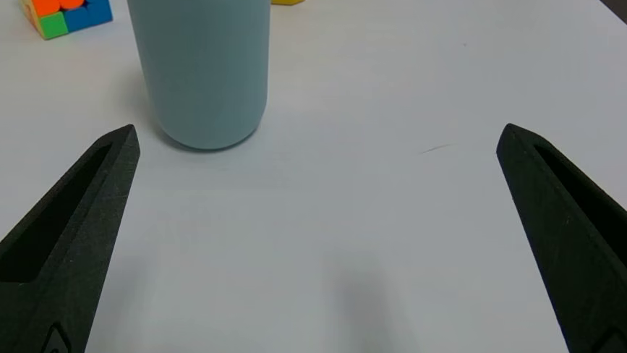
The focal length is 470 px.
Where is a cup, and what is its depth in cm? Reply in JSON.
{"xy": [200, 34], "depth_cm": 20.8}
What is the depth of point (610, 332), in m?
0.074
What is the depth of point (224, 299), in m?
0.201
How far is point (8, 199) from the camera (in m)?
0.239
